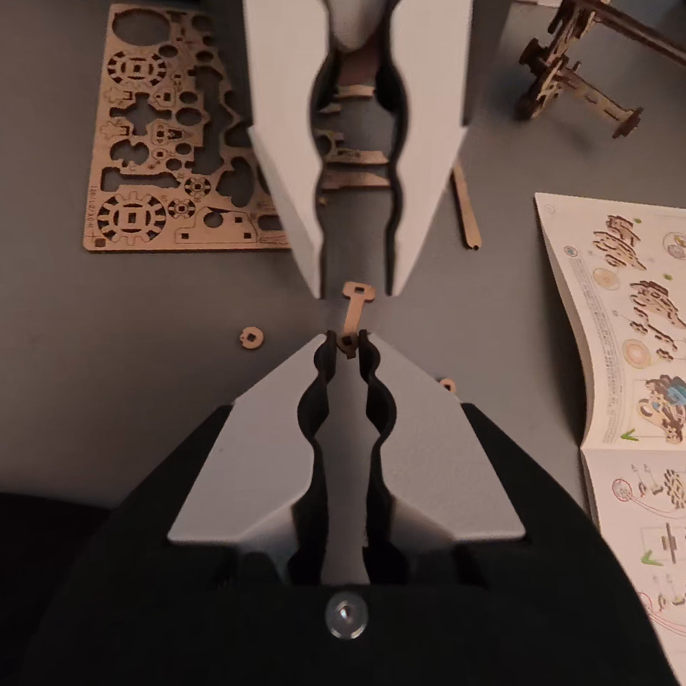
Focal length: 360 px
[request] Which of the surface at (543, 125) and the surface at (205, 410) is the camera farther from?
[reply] the surface at (543, 125)
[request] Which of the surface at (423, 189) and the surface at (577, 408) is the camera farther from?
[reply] the surface at (577, 408)
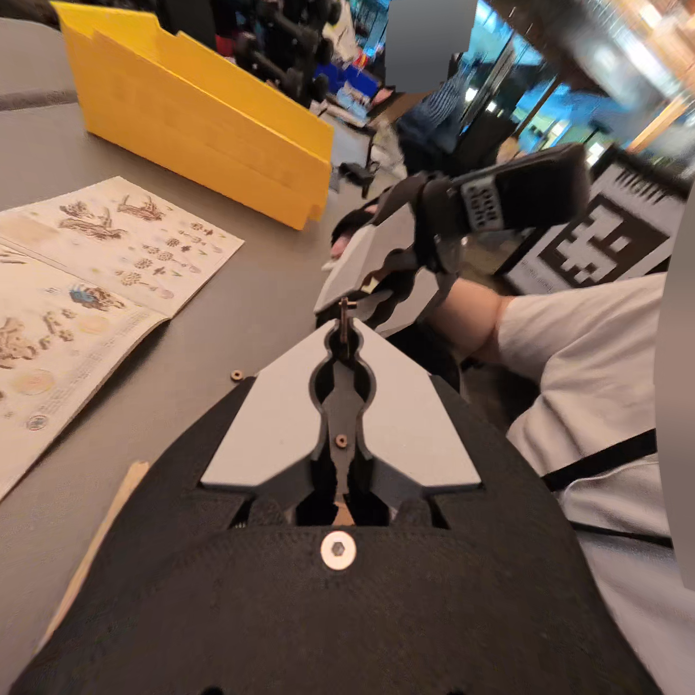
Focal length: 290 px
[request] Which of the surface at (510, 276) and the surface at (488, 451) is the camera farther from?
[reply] the surface at (510, 276)
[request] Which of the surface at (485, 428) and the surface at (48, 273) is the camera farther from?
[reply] the surface at (48, 273)
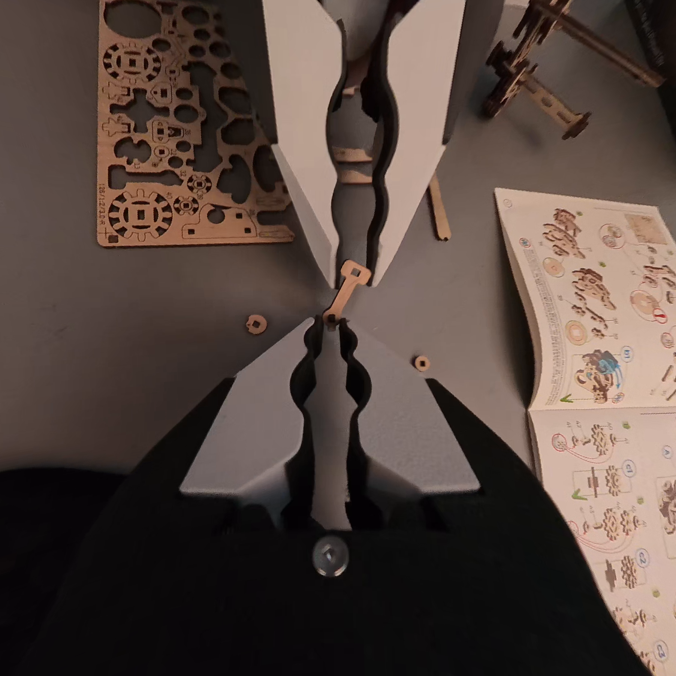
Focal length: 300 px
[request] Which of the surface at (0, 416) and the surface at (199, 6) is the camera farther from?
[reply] the surface at (199, 6)
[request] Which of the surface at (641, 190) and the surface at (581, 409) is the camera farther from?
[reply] the surface at (641, 190)
